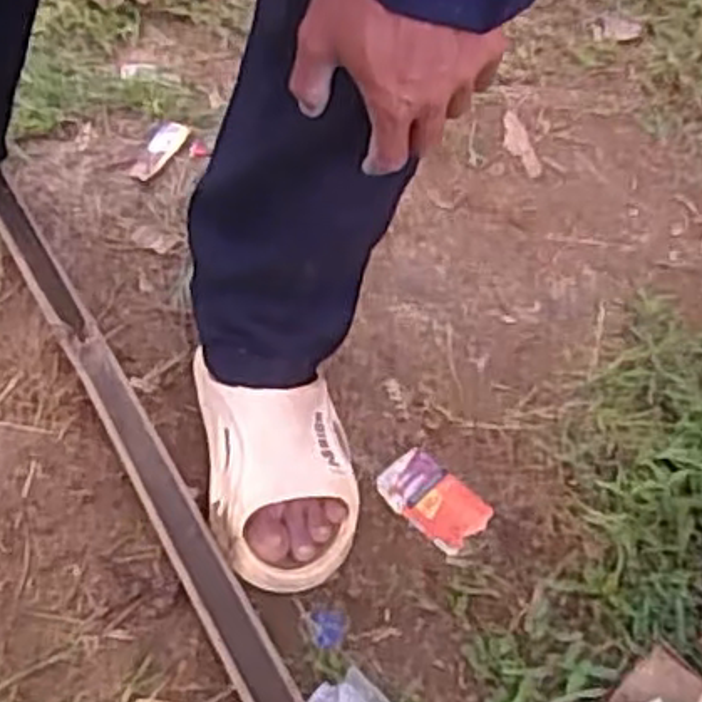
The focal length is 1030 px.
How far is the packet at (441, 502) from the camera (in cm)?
86.4
